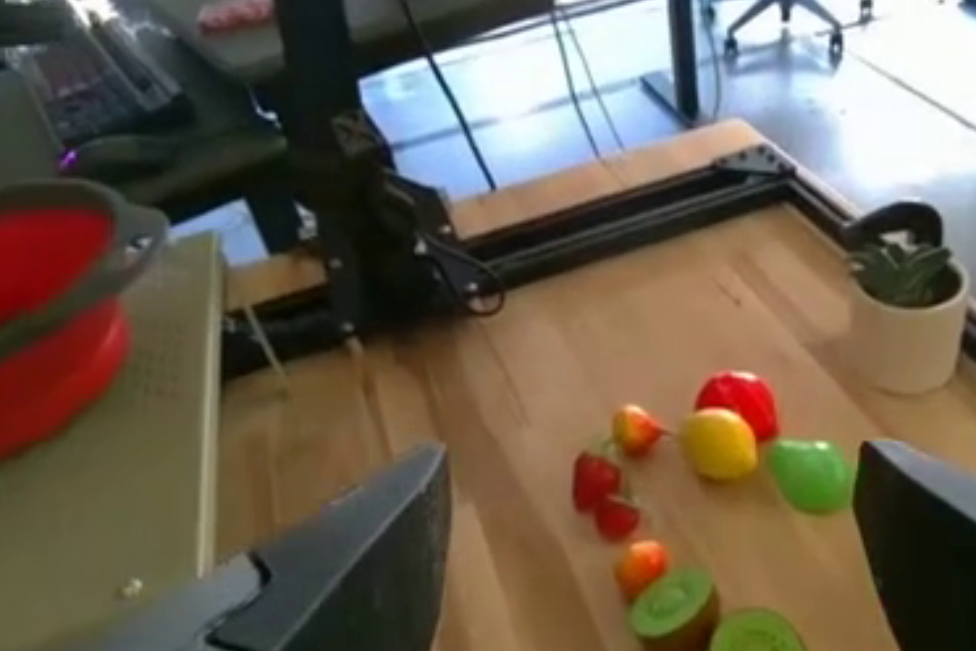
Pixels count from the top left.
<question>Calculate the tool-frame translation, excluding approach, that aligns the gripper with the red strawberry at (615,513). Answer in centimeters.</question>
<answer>0.5 right, 23.7 down</answer>
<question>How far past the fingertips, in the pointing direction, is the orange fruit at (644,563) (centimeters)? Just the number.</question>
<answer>30.5</answer>
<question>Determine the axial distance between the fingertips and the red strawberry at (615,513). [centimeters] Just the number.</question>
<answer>35.5</answer>
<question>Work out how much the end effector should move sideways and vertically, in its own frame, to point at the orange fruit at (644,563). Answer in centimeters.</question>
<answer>2.0 right, 23.8 down</answer>
